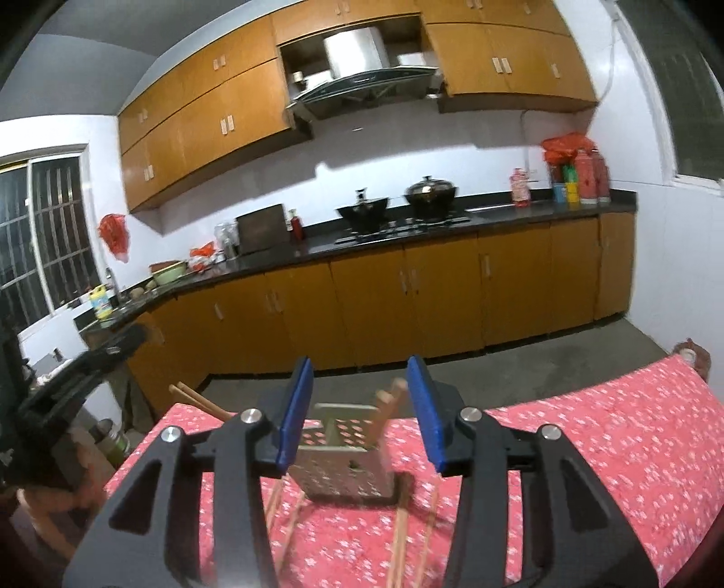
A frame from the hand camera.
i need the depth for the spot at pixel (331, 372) About 1.67 metres from the camera.
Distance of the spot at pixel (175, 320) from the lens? I'd estimate 1.56 metres.
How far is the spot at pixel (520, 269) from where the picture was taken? I'd say 1.26 metres.
